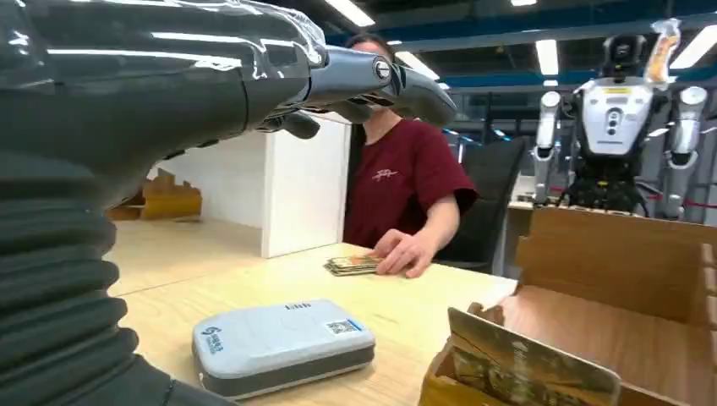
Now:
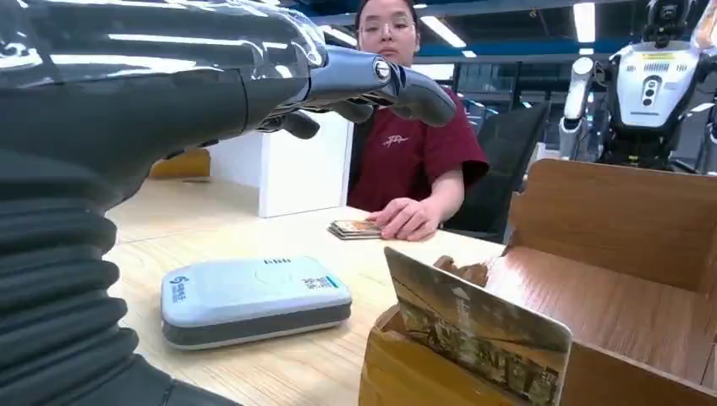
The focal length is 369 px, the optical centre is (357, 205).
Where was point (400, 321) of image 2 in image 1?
[451, 367]
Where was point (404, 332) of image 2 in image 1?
[454, 377]
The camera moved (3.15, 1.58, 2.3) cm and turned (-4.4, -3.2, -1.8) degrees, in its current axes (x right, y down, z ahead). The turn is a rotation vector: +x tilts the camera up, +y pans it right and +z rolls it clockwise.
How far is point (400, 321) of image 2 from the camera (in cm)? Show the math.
Same point in image 1: (451, 367)
Lens distortion: small
Without the rotation = (451, 367) rotated by (4.4, 3.2, 1.8) degrees = (465, 340)
Parallax in x = 465 − 400 = 65 px
Pixels from centre = 465 − 357 = 108 px
Depth = (focal length × move right − pixels from centre × move ahead) ÷ parallax = (369 × 3.15 − 108 × 2.3) ÷ 65 = (1162.35 − 248.4) ÷ 65 = 913.95 ÷ 65 = 14.1 cm
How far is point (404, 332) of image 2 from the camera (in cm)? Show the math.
Same point in image 1: (454, 377)
Lens distortion: small
Without the rotation = (454, 377) rotated by (4.4, 3.2, 1.8) degrees = (468, 349)
Parallax in x = 468 − 404 = 64 px
Pixels from centre = 468 − 357 = 111 px
Depth = (focal length × move right − pixels from centre × move ahead) ÷ parallax = (369 × 3.15 − 111 × 2.3) ÷ 64 = (1162.35 − 255.3) ÷ 64 = 907.05 ÷ 64 = 14.2 cm
